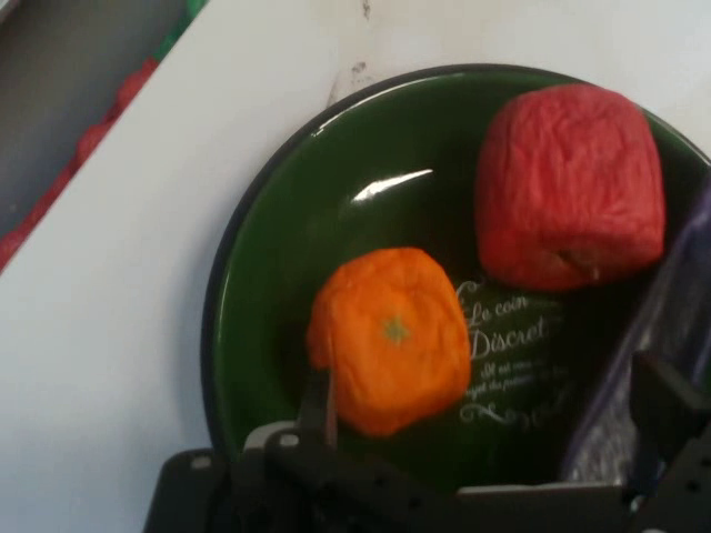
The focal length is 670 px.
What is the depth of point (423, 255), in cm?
23.7
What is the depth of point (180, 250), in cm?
27.0
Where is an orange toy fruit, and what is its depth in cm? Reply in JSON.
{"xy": [389, 327], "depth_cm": 22.3}
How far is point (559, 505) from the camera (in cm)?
10.6
